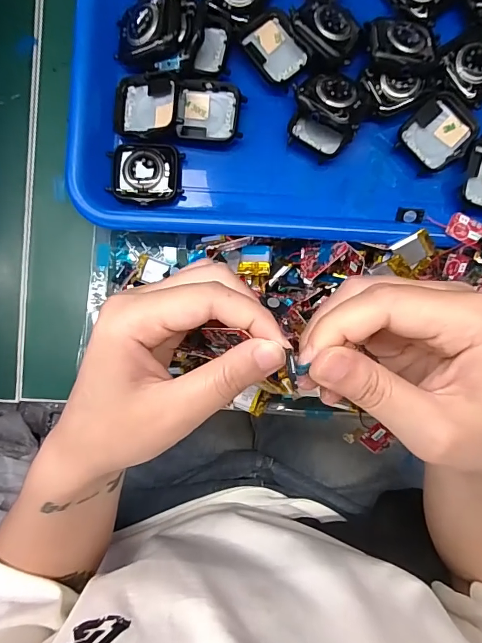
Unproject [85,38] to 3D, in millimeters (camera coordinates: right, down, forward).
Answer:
(-90, -164, 243)

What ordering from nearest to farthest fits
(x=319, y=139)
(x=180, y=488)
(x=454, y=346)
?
(x=454, y=346) < (x=319, y=139) < (x=180, y=488)

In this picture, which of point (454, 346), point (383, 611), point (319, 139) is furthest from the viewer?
point (319, 139)

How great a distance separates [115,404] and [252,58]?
222 millimetres

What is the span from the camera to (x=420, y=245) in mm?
241

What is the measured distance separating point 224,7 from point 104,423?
257 millimetres

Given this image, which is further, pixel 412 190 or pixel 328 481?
pixel 328 481

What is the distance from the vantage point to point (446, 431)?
0.514 ft

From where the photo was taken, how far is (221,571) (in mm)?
256

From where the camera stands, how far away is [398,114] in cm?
26.4

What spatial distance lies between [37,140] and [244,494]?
1.079 ft

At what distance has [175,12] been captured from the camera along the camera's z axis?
243 mm

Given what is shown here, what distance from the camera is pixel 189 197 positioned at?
27.0 centimetres

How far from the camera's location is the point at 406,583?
0.261 meters

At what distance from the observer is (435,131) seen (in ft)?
0.889

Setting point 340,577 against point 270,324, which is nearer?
point 270,324

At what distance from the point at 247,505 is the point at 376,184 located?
284 mm

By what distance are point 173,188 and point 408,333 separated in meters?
0.168

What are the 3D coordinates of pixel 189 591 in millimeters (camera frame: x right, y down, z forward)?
(-29, 151, 227)

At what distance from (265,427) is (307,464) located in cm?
5.4

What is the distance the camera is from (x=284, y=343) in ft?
0.558

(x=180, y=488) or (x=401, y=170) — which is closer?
(x=401, y=170)

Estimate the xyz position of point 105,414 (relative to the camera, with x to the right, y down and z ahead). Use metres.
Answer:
(-0.056, 0.039, 0.169)
